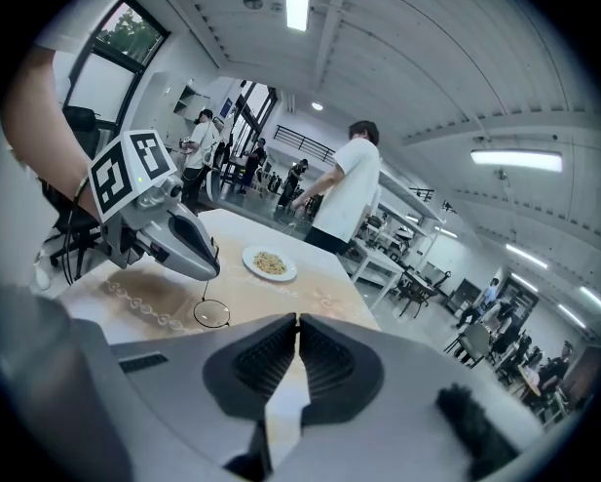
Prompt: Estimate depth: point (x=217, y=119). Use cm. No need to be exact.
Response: 224 cm.

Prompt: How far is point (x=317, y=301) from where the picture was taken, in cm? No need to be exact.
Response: 34 cm.

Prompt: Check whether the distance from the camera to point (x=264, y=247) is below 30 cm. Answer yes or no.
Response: No.

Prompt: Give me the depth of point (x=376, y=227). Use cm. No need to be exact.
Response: 232 cm.

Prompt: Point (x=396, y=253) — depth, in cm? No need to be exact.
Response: 256 cm.

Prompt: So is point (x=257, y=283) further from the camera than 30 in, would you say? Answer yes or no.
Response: No.

